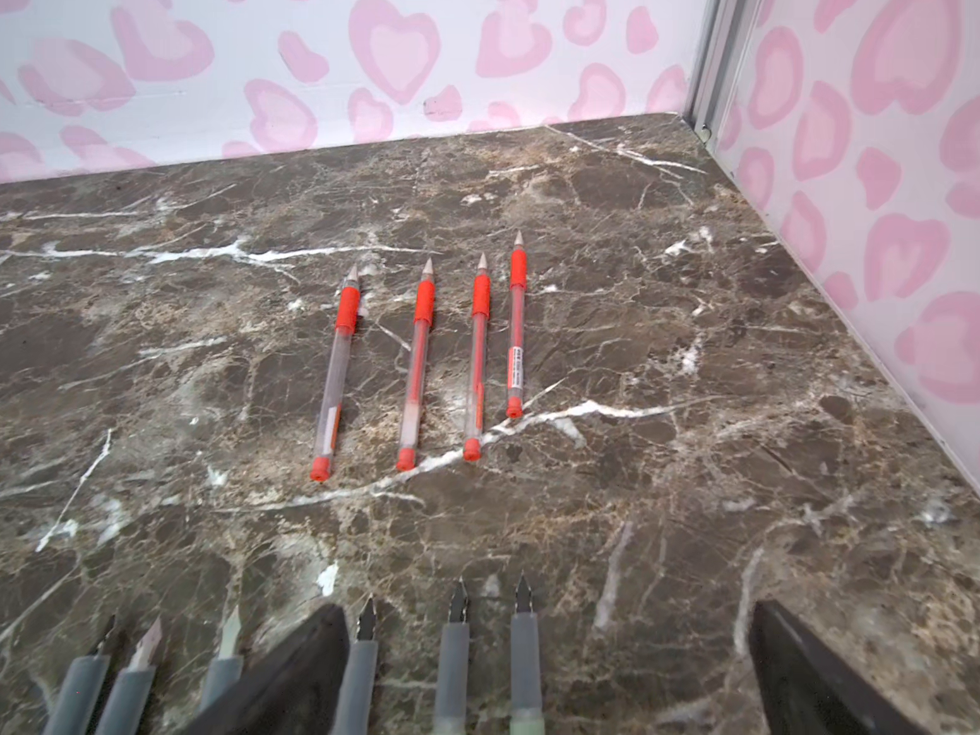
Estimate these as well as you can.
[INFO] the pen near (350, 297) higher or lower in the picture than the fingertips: higher
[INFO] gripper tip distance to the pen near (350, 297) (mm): 218
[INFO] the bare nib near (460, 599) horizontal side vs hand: left
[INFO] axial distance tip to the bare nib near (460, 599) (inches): 2
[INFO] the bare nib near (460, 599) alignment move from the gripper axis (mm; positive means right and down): -33, 71
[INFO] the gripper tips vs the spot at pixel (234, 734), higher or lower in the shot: higher
